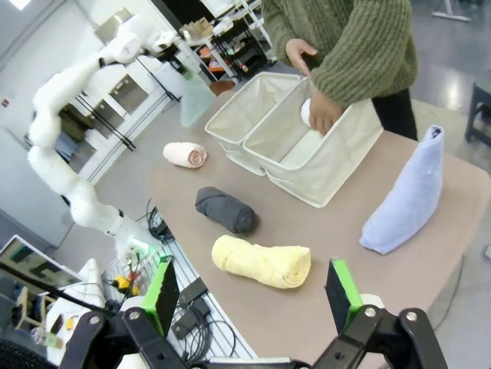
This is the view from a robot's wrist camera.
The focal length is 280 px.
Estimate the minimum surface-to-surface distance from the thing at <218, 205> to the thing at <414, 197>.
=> 26 centimeters
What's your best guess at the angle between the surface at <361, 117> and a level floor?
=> 89°
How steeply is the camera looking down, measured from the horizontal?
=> 40°
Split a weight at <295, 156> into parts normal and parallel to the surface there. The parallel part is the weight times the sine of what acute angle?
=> 1°
